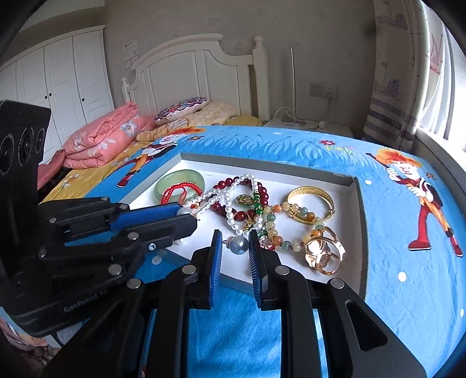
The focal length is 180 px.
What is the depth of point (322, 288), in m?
0.07
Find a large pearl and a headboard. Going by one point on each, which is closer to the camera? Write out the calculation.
Large pearl: pixel (238, 246), depth ≈ 11.7 cm
Headboard: pixel (186, 67), depth ≈ 107.6 cm
Depths: 11.7 < 107.6
Closer: large pearl
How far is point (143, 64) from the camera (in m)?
1.17
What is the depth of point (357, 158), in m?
0.29
